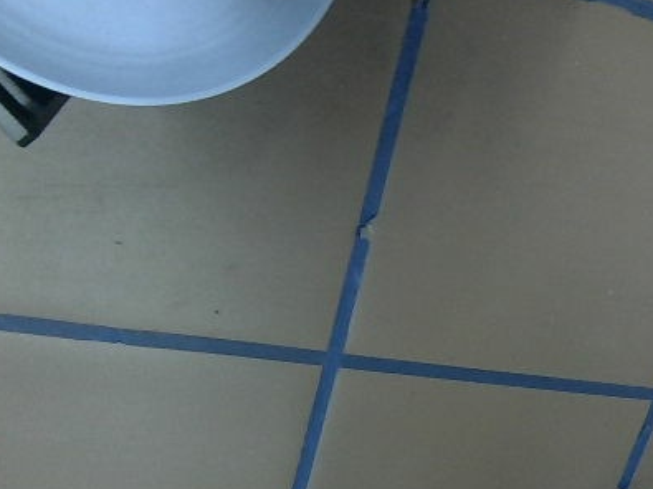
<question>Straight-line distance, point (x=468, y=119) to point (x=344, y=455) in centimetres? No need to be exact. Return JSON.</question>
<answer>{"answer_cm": 23}</answer>
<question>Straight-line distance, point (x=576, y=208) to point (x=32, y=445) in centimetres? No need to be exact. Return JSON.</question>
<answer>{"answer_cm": 35}</answer>
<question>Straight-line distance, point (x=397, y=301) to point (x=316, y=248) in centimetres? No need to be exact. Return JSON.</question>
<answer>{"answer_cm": 6}</answer>
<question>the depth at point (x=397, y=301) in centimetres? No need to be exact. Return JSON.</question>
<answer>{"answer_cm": 46}</answer>
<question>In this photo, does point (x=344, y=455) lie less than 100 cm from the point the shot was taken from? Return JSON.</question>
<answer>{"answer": true}</answer>
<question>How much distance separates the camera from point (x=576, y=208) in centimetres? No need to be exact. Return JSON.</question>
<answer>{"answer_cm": 46}</answer>
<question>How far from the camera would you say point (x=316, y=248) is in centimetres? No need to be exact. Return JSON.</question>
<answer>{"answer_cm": 44}</answer>
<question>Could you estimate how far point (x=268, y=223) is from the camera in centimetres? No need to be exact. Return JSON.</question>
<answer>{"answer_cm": 43}</answer>
